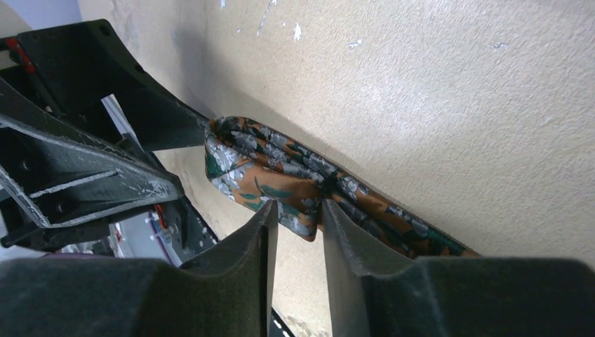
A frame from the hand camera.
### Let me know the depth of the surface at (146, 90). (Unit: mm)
220 mm, roughly.

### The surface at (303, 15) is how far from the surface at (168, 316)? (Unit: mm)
Close to 145 mm.

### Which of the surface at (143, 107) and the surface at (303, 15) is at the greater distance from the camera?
The surface at (143, 107) lies farther out.

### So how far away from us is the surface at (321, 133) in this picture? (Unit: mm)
Estimated at 162 mm.

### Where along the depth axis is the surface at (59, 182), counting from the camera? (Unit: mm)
About 170 mm.

